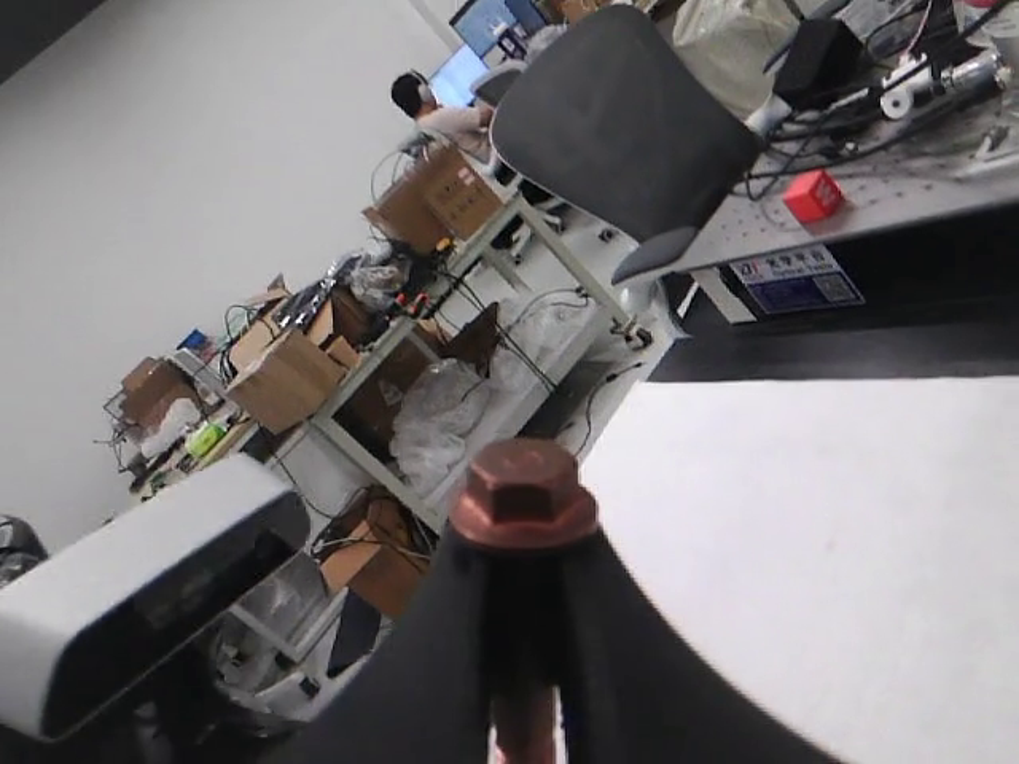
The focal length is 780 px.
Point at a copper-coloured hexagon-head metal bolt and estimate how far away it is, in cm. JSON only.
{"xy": [526, 500], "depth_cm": 10.1}
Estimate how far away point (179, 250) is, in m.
4.124
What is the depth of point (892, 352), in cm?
61.0
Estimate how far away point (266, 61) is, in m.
4.134
